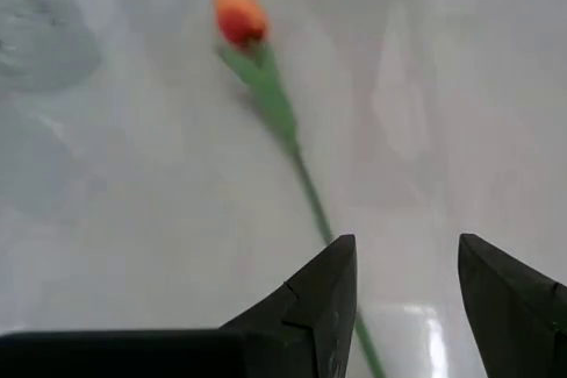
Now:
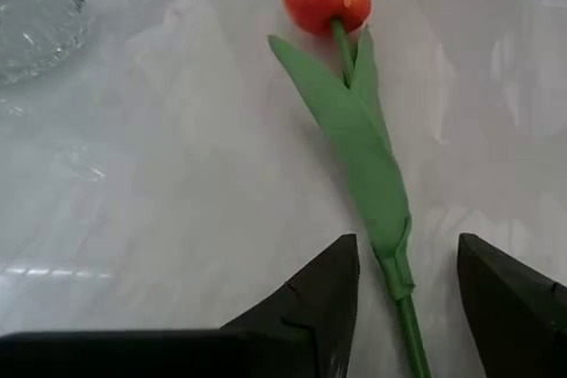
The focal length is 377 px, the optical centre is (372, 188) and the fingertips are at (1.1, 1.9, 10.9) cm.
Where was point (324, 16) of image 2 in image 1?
[242, 34]
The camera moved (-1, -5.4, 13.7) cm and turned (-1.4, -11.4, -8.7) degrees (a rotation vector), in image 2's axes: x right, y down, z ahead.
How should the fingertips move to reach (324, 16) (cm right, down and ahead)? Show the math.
Same point in image 1: (242, 34)
Lens distortion: too large to triangulate
Estimated depth ≈ 14.1 cm
Right of the camera = (x − centre x) × depth / focal length = (324 − 372) × 14.1 / 377 = -1.8 cm
Down from the camera = (y − centre y) × depth / focal length = (16 − 188) × 14.1 / 377 = -6.4 cm
From the fingertips = (right, down, depth) − fingertips = (-1.8, -6.4, 14.1) − (1.1, 1.9, 10.9) = (-2.9, -8.3, 3.2) cm
Between the fingers? no
